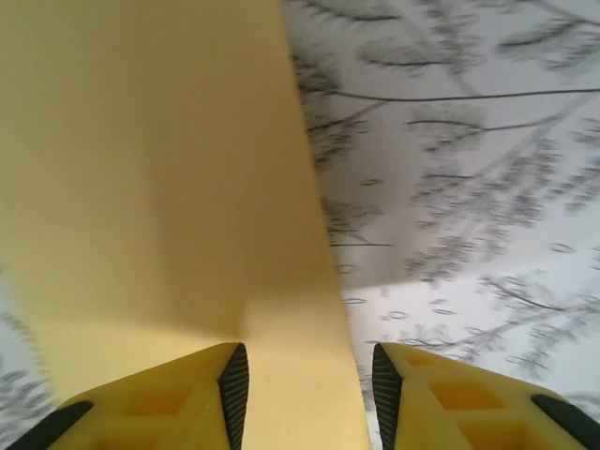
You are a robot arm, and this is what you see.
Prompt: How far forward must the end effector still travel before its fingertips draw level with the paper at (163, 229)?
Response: about 25 mm

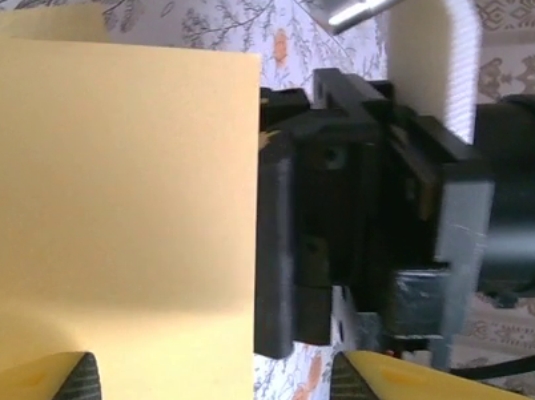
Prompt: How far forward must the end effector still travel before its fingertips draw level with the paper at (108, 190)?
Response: about 13 mm

